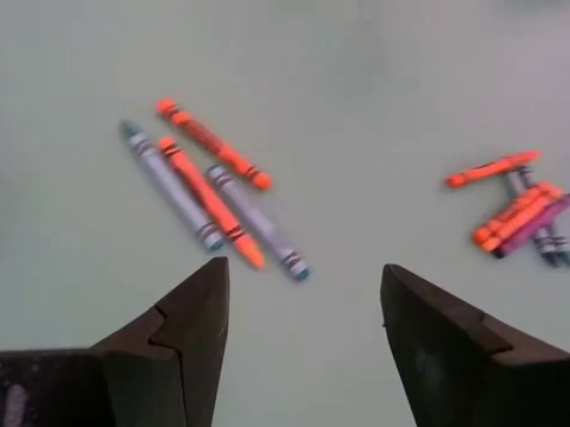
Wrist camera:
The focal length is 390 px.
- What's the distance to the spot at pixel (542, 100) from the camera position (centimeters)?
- 36.9 cm
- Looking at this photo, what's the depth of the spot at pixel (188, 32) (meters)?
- 0.256 m
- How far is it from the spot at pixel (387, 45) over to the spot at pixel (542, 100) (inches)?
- 6.6 in
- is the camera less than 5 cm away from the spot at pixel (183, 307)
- no
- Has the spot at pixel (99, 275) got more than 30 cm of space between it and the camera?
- no
